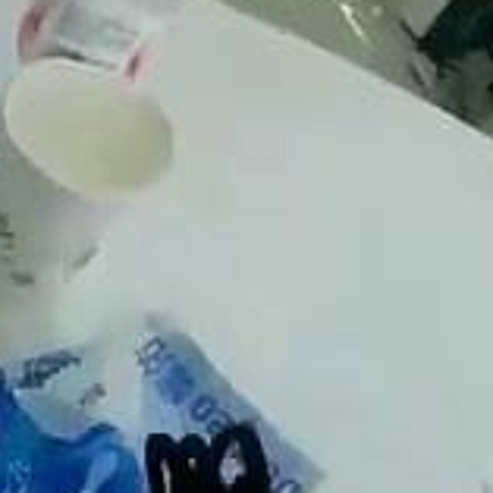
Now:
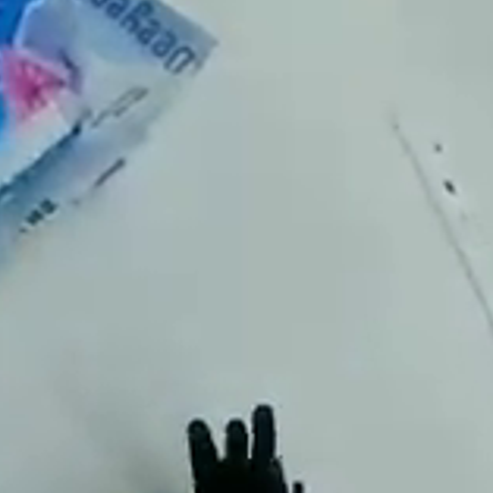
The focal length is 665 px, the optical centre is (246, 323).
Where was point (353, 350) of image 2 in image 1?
out of view
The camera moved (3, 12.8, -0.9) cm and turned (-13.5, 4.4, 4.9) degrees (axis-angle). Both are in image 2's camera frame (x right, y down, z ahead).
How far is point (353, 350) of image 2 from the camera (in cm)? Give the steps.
Match in image 1: out of view, so can't triangulate
Estimated depth ≈ 28.8 cm
